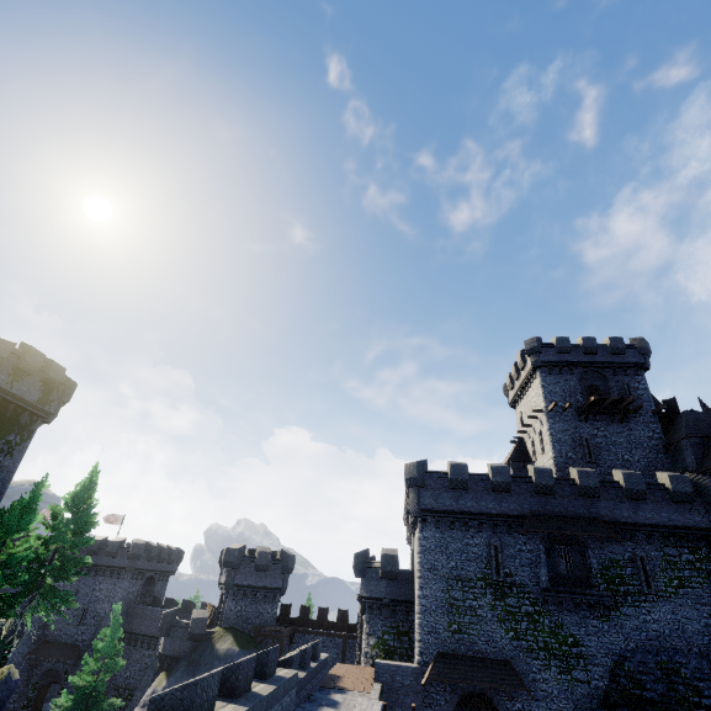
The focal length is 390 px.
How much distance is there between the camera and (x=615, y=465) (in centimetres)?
3414

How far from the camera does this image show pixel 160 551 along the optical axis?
51.0 metres

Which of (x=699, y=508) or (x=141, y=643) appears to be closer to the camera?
(x=699, y=508)

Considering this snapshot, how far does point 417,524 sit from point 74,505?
81.9 feet

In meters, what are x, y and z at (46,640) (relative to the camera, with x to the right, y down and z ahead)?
(-34.55, 31.98, 43.04)

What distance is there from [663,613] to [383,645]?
1861 cm

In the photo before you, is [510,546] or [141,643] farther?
[141,643]

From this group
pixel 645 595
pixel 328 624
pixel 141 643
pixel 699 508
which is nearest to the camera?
pixel 645 595

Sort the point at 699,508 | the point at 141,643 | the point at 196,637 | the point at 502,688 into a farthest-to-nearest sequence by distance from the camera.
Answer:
the point at 141,643 > the point at 196,637 > the point at 699,508 > the point at 502,688

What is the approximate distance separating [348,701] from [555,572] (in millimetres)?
15748

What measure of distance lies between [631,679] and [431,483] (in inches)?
613

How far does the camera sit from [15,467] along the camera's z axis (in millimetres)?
29349

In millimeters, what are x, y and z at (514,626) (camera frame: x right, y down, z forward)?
(10124, 17312, 24422)

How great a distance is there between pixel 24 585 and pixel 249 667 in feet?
70.8

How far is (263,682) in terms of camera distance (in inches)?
550

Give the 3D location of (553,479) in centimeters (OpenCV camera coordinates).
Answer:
(1425, 903, 2794)

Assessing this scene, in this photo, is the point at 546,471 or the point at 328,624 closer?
the point at 546,471

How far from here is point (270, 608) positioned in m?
37.7

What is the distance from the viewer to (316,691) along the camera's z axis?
20256mm

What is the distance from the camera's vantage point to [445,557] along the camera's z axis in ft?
88.1

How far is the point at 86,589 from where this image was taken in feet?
149

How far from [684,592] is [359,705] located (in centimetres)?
2301

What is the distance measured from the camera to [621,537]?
86.6 feet
